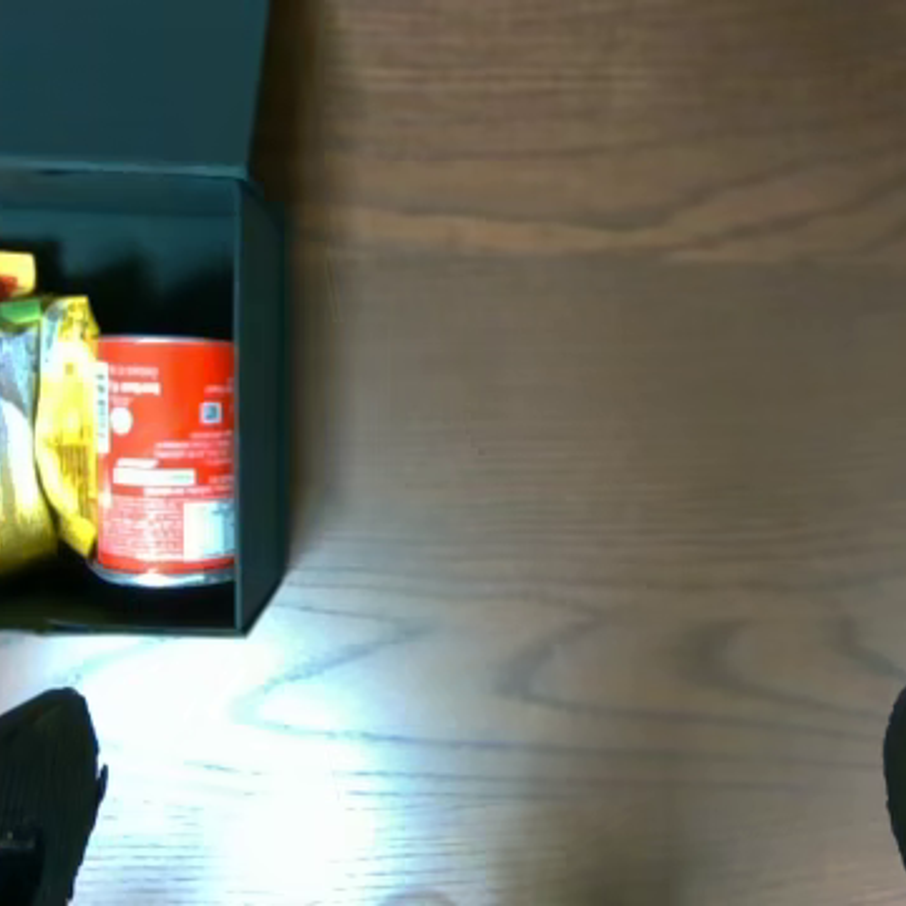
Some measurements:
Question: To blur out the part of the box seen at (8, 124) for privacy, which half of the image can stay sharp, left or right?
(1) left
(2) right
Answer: (2)

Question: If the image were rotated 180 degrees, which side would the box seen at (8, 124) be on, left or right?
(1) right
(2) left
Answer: (1)

